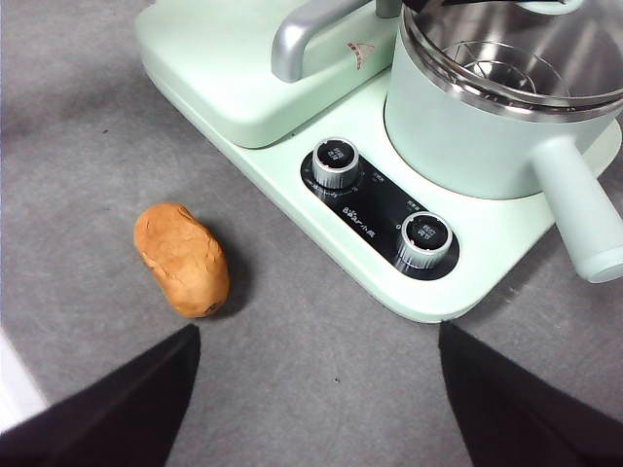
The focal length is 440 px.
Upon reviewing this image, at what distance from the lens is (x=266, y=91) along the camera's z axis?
322 millimetres

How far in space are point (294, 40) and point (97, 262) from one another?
22.8 cm

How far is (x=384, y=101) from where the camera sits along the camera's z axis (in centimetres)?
36.6

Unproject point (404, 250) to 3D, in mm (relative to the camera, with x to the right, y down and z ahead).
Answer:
(55, 12, 285)

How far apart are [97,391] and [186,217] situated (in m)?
0.247

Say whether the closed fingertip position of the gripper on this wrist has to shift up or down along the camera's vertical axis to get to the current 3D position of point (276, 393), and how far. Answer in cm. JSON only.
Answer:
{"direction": "down", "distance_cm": 8.2}

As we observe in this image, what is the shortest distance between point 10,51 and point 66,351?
1.182 ft

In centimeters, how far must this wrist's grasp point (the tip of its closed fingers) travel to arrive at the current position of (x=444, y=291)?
17.9

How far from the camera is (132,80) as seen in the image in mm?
454

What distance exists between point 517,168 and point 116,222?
12.24 inches

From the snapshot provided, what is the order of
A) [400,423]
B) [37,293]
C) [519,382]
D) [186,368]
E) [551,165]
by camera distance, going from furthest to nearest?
1. [37,293]
2. [400,423]
3. [551,165]
4. [186,368]
5. [519,382]

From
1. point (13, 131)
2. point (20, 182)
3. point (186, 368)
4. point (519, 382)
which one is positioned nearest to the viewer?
point (519, 382)

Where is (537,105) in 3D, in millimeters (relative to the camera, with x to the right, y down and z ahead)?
(121, -70, 244)

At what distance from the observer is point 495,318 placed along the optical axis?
332 mm

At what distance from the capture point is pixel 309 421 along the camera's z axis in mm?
294

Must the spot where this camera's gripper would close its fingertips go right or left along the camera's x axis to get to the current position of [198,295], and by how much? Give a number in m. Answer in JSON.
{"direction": "left", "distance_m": 0.083}

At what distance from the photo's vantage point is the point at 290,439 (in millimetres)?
289

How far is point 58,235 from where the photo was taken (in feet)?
1.186

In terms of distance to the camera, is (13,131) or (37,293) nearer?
(37,293)

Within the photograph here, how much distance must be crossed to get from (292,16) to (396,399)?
275mm

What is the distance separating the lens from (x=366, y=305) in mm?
335

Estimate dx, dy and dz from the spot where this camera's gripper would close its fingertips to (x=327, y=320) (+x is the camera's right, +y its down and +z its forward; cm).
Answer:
(0.5, 3.7, 20.6)

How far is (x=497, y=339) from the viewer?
1.063 ft

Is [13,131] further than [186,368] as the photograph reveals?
Yes

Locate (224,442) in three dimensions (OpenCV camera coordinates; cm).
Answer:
(-6.2, 13.7, 28.7)

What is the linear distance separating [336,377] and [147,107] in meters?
0.315

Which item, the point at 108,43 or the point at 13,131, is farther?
the point at 108,43
